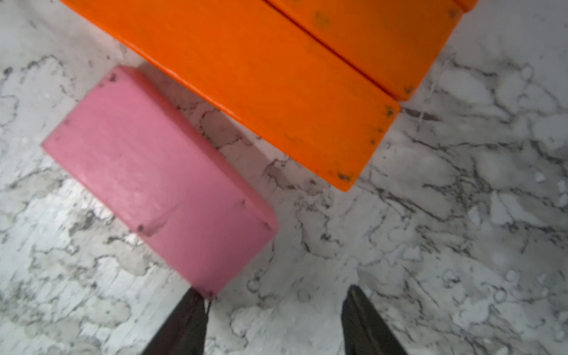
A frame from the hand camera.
**Question:** Depth reading at the pink block seen at x=158, y=176?
(a) 15 cm (b) 29 cm (c) 8 cm (d) 54 cm
**Answer:** c

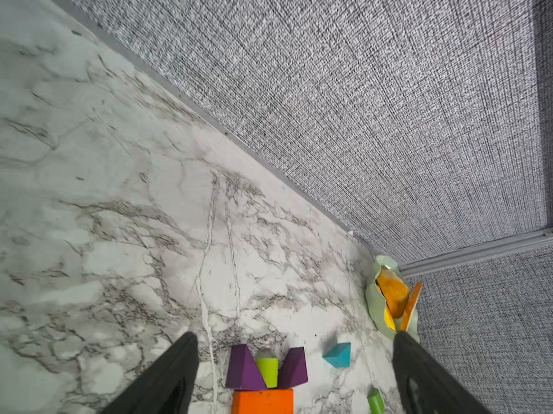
**Question:** Depth reading at the assembly seen at x=265, y=370?
(a) 114 cm (b) 29 cm (c) 57 cm
**Answer:** b

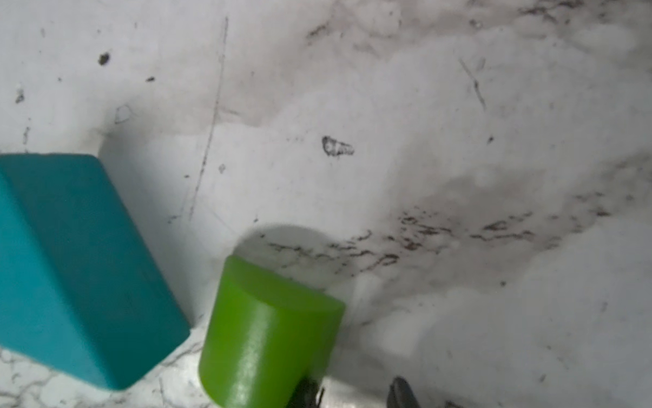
**Question:** Depth reading at the loose lime-green stub seen at x=265, y=337?
(a) 15 cm (b) 9 cm
**Answer:** b

